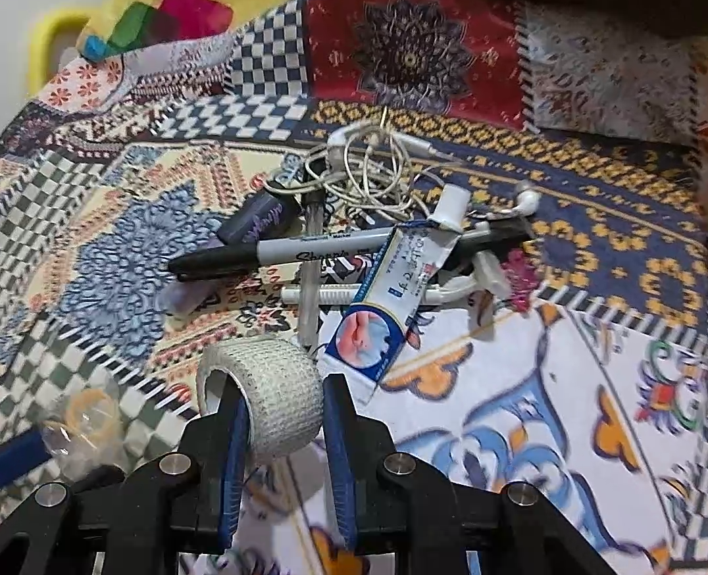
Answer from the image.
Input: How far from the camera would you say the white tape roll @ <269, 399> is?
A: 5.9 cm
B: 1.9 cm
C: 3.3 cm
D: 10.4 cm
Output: D
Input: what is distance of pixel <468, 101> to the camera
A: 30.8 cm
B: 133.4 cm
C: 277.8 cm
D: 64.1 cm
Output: A
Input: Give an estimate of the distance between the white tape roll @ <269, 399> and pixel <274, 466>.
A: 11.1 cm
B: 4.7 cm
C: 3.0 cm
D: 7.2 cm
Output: D
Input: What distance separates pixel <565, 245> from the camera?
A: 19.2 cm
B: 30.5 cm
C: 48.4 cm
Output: A
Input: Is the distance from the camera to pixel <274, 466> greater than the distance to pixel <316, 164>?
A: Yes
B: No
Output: B
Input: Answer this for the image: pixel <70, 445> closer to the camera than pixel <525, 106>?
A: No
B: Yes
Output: B
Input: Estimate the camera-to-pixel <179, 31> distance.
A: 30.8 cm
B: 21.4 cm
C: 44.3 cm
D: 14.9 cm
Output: C
